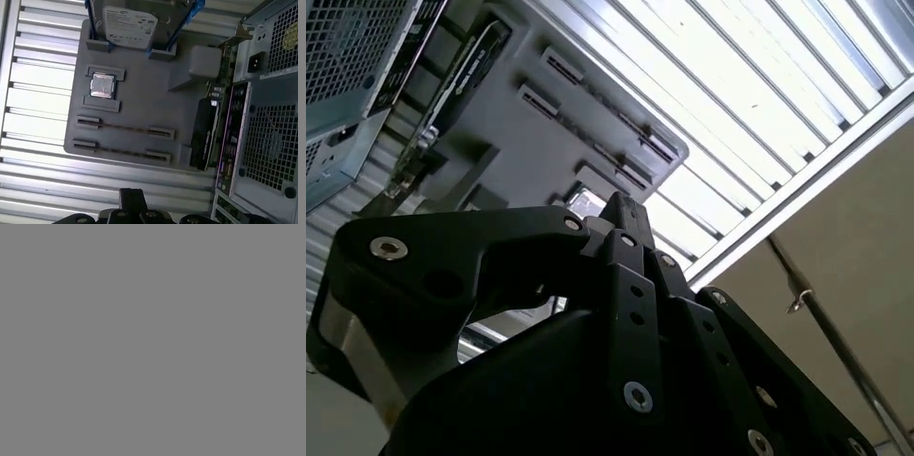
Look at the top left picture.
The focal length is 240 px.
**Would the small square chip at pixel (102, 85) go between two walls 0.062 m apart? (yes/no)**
Yes

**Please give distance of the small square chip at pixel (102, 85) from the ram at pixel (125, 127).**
Approx. 0.07 m

